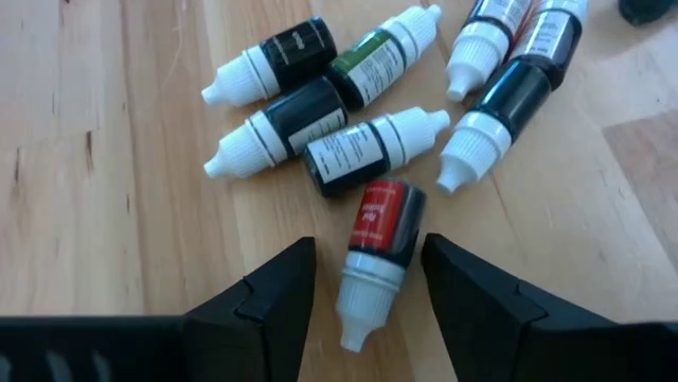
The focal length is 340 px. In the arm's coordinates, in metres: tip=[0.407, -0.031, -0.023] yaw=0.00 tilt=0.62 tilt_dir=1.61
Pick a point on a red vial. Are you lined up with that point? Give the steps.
Red vial: at (380, 239)
Spot straight below the gripper: (372, 254)
Error right in the picture: about 0.000 m
Error up in the picture: about 0.001 m
Picture right, in the arm's axes = (cos(yaw), sin(yaw)) = (cos(0.00), sin(0.00)) = (1.000, 0.000)
Picture up, in the arm's axes = (-sin(yaw), cos(yaw)) = (0.000, 1.000)
Move = error right * picture right + error up * picture up = 0.000 * (1.000, 0.000) + 0.001 * (0.000, 1.000) = (0.000, 0.001) m
Target = tip + move = (0.407, -0.031) + (0.000, 0.001) = (0.407, -0.030) m
Distance to move = sqrt(0.000^2 + 0.001^2) = 0.001 m
Lined up (within 0.02 m)? 0.001 < 0.02, so yes
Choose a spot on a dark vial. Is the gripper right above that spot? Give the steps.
Dark vial: at (371, 150)
Spot straight below the gripper: (372, 254)
Error right in the picture: about -0.001 m
Error up in the picture: about 0.026 m
Picture right, in the arm's axes = (cos(yaw), sin(yaw)) = (cos(0.00), sin(0.00)) = (1.000, 0.000)
Picture up, in the arm's axes = (-sin(yaw), cos(yaw)) = (0.000, 1.000)
Move = error right * picture right + error up * picture up = -0.001 * (1.000, 0.000) + 0.026 * (0.000, 1.000) = (-0.001, 0.026) m
Target = tip + move = (0.407, -0.031) + (-0.001, 0.026) = (0.406, -0.005) m
Distance to move = sqrt((-0.001)^2 + 0.026^2) = 0.026 m
Lined up (within 0.02 m)? 0.026 >= 0.02, so no
